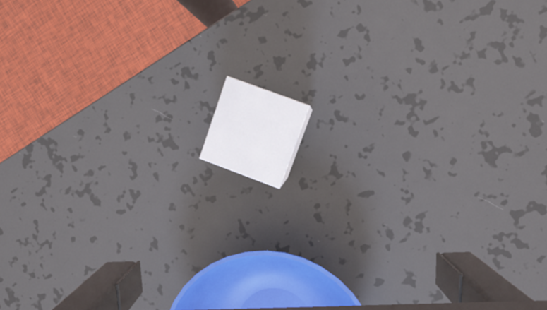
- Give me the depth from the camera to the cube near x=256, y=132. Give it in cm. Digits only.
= 23.9
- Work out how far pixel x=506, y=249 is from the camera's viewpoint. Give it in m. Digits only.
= 0.278
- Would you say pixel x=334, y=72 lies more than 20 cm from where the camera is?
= Yes
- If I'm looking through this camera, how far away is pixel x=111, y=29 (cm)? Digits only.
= 110.3
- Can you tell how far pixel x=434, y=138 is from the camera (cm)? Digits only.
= 28.0
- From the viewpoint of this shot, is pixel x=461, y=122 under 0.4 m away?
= Yes
